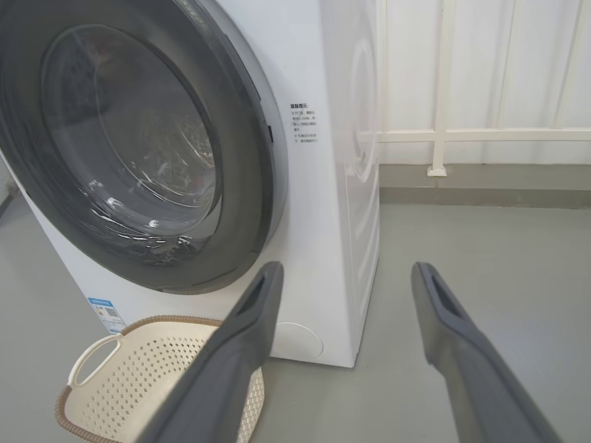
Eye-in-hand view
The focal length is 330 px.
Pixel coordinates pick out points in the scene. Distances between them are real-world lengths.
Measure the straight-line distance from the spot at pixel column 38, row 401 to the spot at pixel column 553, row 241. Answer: Best guess: 121.2cm.
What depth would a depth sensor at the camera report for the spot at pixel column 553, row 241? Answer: About 78.6cm.
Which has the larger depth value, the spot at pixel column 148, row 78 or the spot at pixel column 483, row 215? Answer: I'd go with the spot at pixel column 483, row 215.
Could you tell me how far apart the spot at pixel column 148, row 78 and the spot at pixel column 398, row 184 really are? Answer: Just about 83.2cm.
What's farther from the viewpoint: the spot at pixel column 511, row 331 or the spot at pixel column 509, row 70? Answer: The spot at pixel column 509, row 70 is more distant.
